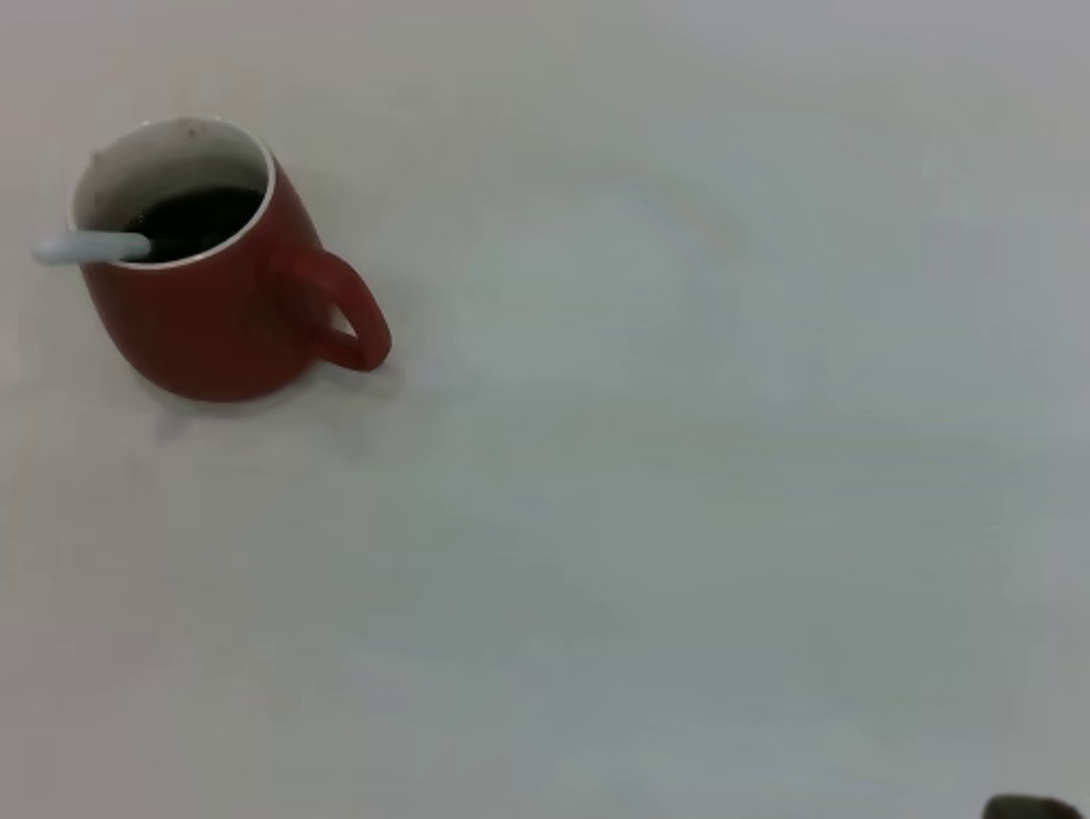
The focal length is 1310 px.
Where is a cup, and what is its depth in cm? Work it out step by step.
Position in the image: (218, 324)
Endpoints: (117, 344), (304, 210)
Size in the image = sqrt((304 - 117)^2 + (344 - 210)^2) = 230 px
Actual size: about 9.5 cm
Depth = focal length * actual size / size in the image = 1310 * 9.5 / 230 = 54.1 cm
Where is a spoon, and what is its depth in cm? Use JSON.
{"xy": [87, 248], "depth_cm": 49.1}
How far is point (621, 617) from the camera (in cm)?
52.5
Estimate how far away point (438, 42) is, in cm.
68.2
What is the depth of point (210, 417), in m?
0.57
